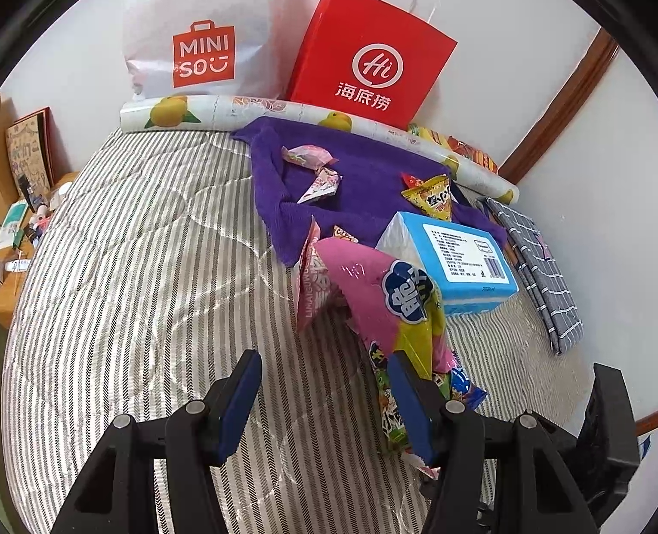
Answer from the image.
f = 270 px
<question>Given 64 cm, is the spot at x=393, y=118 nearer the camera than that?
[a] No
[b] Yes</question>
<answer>b</answer>
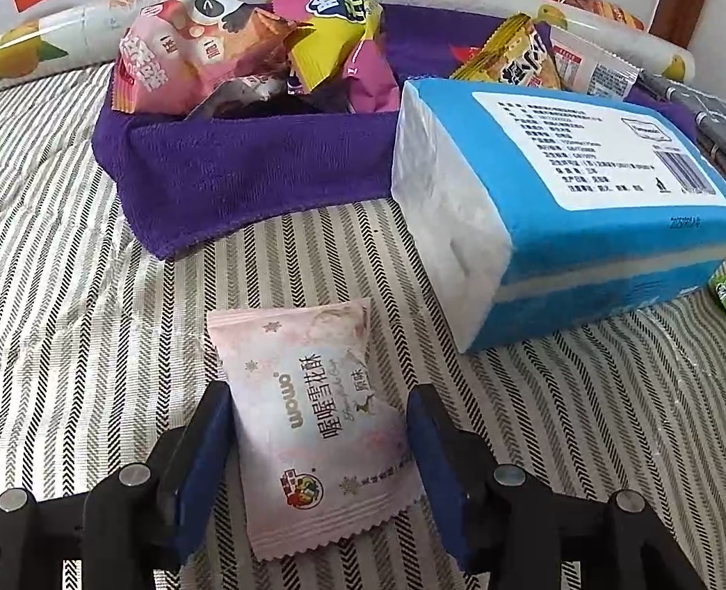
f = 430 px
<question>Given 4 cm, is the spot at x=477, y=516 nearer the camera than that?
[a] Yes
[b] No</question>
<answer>b</answer>
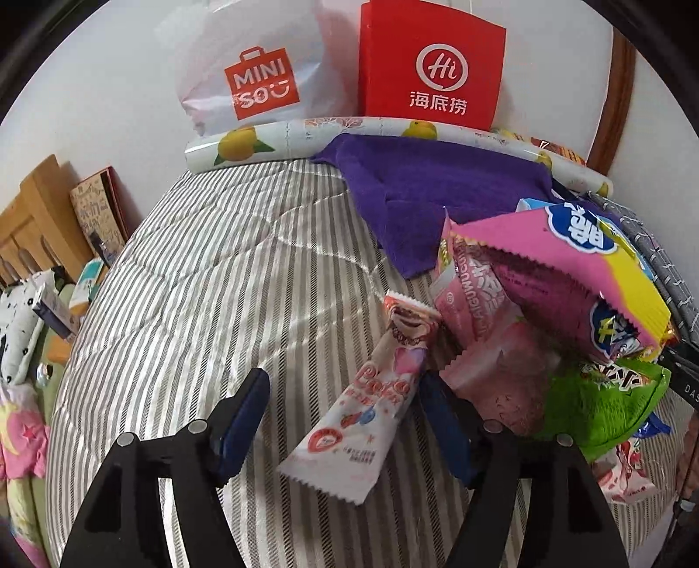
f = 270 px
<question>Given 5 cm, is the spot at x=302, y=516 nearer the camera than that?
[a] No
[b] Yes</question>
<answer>a</answer>
